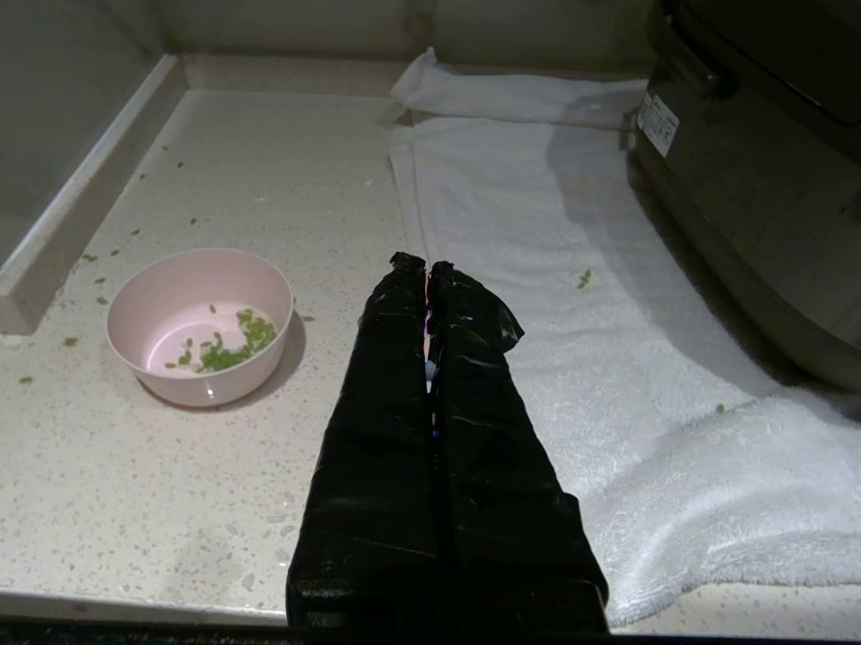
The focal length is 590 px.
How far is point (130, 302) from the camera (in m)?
0.393
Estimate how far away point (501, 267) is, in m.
0.475
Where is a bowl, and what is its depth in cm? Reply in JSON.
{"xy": [178, 303], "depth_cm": 42.2}
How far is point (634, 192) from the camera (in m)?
0.537
